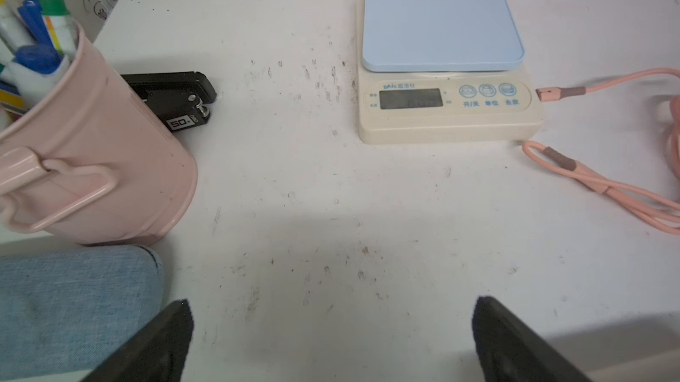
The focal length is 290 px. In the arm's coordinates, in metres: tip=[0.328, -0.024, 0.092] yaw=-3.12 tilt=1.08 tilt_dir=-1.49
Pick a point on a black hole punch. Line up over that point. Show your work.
Black hole punch: pixel (172, 94)
Where the gripper would land: (350, 333)
Gap right in the picture ≈ -0.143 m
Gap up in the picture ≈ 0.163 m
Picture right, in the arm's axes = (cos(yaw), sin(yaw)) = (cos(-3.12), sin(-3.12)) = (-1.000, -0.022)
Picture up, in the arm's axes = (-sin(yaw), cos(yaw)) = (0.022, -1.000)
Move = gap right * picture right + gap up * picture up = -0.143 * (-1.000, -0.022) + 0.163 * (0.022, -1.000) = (0.147, -0.160) m
Goal = tip + move = (0.328, -0.024) + (0.147, -0.160) = (0.475, -0.184) m
Length of the move = sqrt(0.147^2 + (-0.160)^2) = 0.217 m
Lined up to begin with (within 0.02 m)? 0.217 >= 0.02, so no
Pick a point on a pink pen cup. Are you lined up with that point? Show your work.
Pink pen cup: pixel (83, 164)
Where the gripper would land: (350, 333)
Gap right in the picture ≈ -0.120 m
Gap up in the picture ≈ 0.061 m
Picture right, in the arm's axes = (cos(yaw), sin(yaw)) = (cos(-3.12), sin(-3.12)) = (-1.000, -0.022)
Picture up, in the arm's axes = (-sin(yaw), cos(yaw)) = (0.022, -1.000)
Move = gap right * picture right + gap up * picture up = -0.120 * (-1.000, -0.022) + 0.061 * (0.022, -1.000) = (0.121, -0.058) m
Goal = tip + move = (0.328, -0.024) + (0.121, -0.058) = (0.449, -0.082) m
Length of the move = sqrt(0.121^2 + (-0.058)^2) = 0.134 m
Lined up (within 0.02 m)? 0.134 >= 0.02, so no
